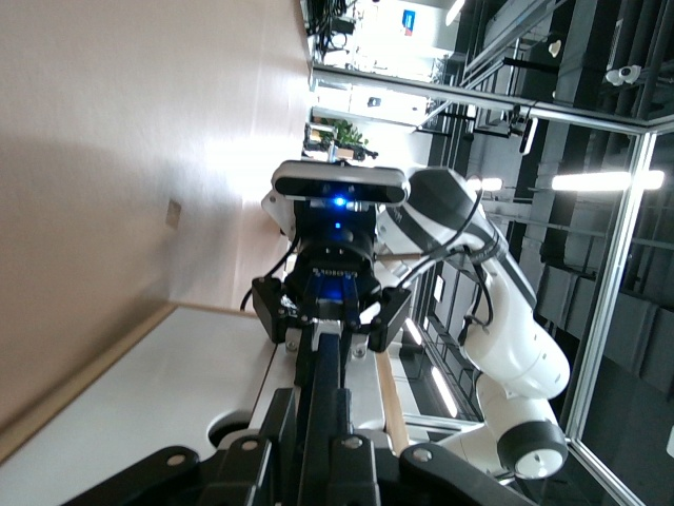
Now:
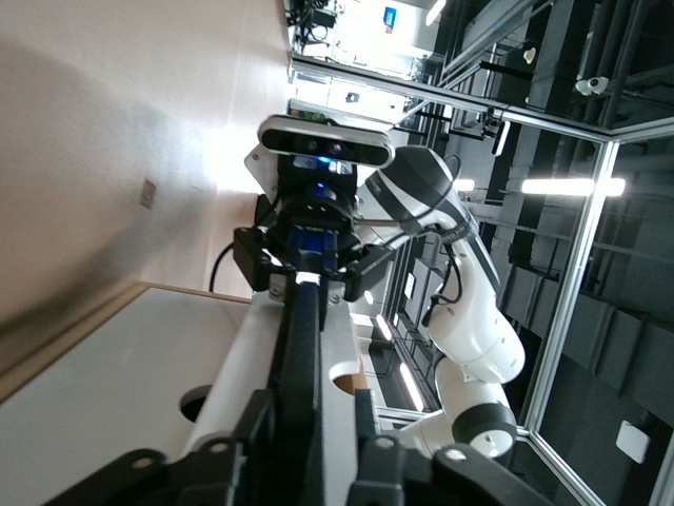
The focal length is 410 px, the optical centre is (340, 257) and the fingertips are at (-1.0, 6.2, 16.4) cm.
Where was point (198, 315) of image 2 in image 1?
[227, 337]
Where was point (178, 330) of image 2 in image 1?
[207, 352]
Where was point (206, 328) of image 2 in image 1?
[237, 351]
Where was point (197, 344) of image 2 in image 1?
[226, 367]
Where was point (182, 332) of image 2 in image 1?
[211, 354]
